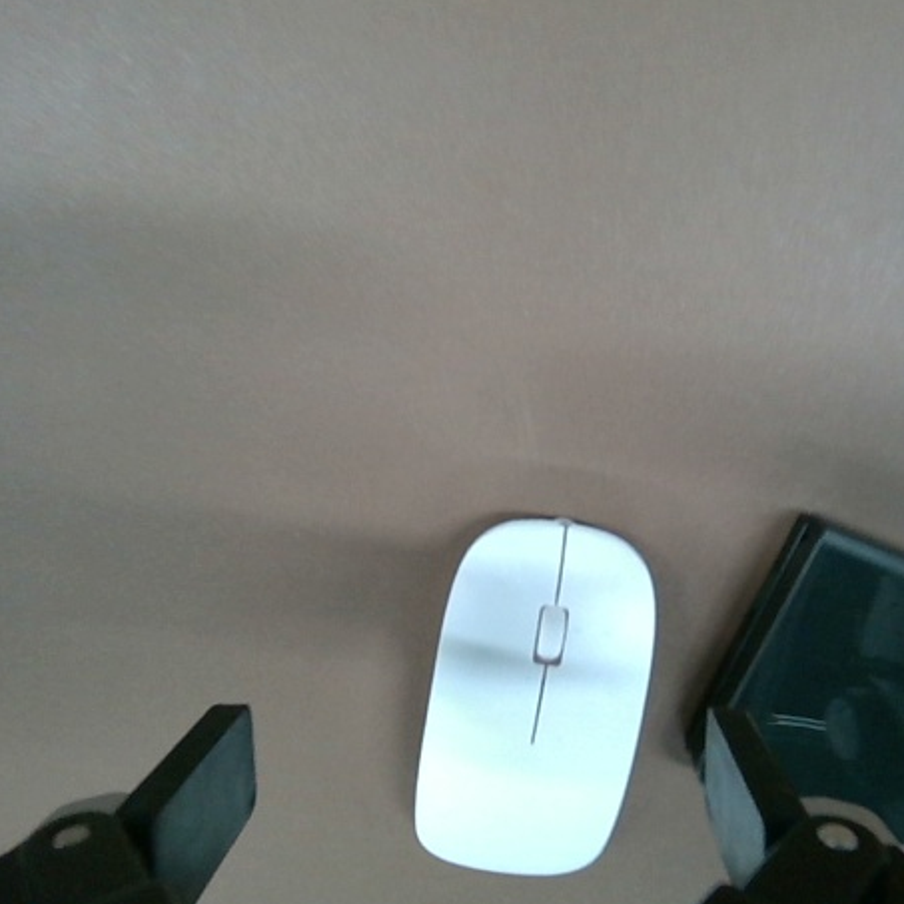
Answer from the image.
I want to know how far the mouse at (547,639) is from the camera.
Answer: 7.6 in
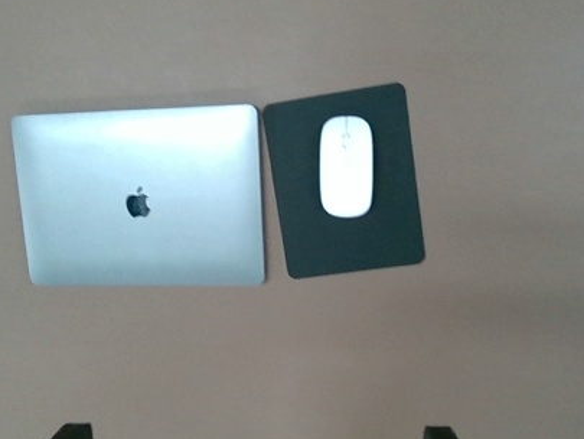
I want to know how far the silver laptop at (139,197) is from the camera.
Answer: 26.5 in
